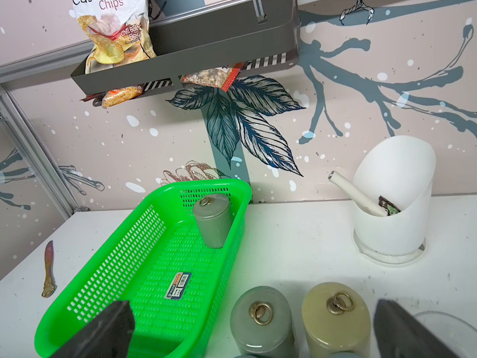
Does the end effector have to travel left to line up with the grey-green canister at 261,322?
Nope
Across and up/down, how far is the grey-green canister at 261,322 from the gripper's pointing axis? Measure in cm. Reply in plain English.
The in-plane displacement from the gripper axis to the grey-green canister at 261,322 amounts to 1.1 cm right and 20.5 cm down.
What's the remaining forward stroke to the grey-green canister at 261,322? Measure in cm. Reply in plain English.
The fingertips would draw even with the grey-green canister at 261,322 after a forward move of 13.5 cm.
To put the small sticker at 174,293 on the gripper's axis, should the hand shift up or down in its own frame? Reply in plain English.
In the gripper frame, pointing straight at the small sticker at 174,293 requires the gripper to move down.
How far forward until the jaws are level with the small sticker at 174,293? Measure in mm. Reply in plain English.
In the gripper's forward direction, the gap from the tips to the small sticker at 174,293 measures 267 mm.
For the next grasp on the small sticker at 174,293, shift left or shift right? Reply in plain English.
For alignment with the small sticker at 174,293, the direction of travel is left.
